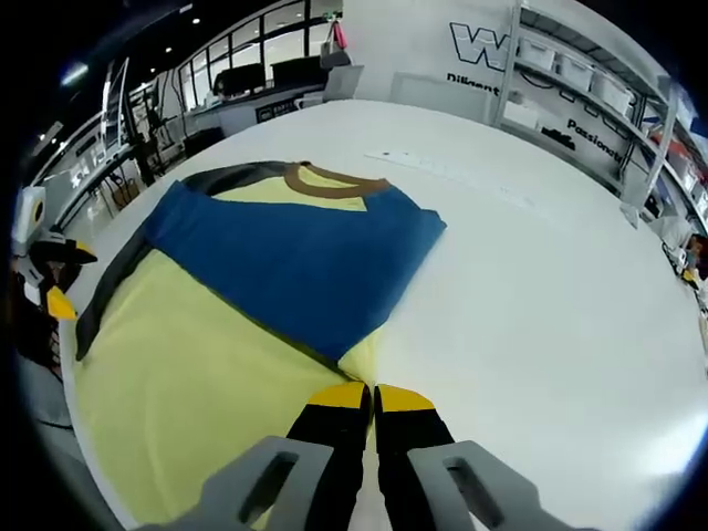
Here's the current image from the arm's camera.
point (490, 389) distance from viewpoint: 11.8 centimetres
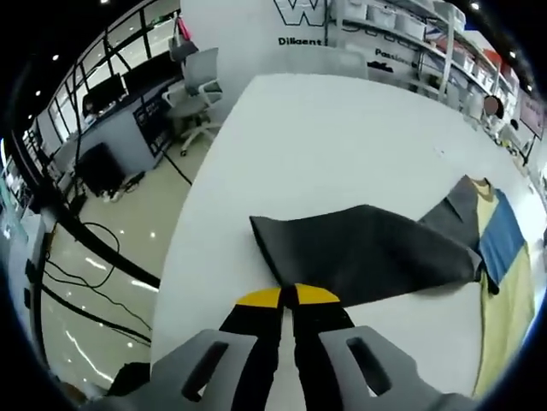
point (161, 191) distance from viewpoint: 129.0 centimetres
